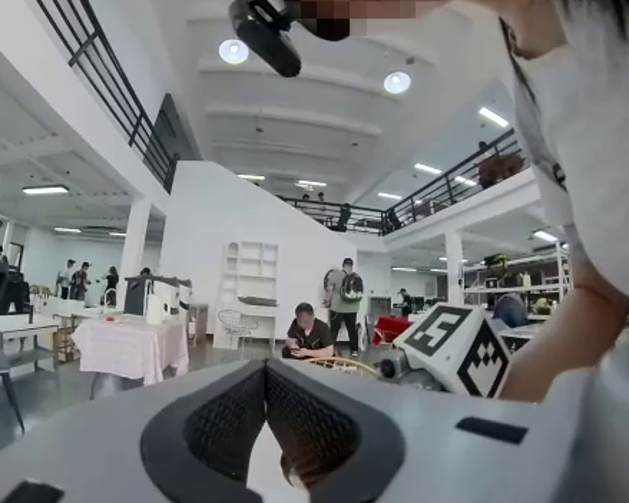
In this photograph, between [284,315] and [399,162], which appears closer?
[284,315]

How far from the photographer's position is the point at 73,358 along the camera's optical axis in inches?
53.53

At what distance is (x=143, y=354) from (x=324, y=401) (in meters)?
1.591

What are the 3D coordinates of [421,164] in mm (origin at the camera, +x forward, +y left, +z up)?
(6505, -3426, 2708)

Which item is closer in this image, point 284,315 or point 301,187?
point 284,315

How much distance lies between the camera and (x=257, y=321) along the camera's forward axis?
3.476 metres

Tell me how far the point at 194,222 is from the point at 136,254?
1361 mm

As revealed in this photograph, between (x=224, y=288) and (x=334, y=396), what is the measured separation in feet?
13.203

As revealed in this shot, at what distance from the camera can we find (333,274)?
4054mm

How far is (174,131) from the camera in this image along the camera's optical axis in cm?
418.4

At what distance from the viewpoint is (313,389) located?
7.7 centimetres

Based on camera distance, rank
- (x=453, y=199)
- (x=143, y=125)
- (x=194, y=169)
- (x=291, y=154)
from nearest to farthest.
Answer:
1. (x=143, y=125)
2. (x=194, y=169)
3. (x=453, y=199)
4. (x=291, y=154)

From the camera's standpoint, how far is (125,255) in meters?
2.550

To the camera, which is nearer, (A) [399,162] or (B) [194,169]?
(B) [194,169]

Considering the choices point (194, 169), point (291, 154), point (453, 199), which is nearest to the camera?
point (194, 169)

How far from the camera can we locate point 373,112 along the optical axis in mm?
5429

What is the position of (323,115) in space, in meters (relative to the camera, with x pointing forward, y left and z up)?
(5.460, -0.356, 3.689)

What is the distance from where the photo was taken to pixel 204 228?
3.840 m

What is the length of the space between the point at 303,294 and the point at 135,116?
4270 mm

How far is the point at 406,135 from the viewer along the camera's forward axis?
5904 mm

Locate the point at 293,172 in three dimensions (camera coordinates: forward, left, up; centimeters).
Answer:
(698.7, 65.3, 262.8)

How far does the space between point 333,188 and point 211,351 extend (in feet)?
21.201

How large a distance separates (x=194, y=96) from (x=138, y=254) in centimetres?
396.9
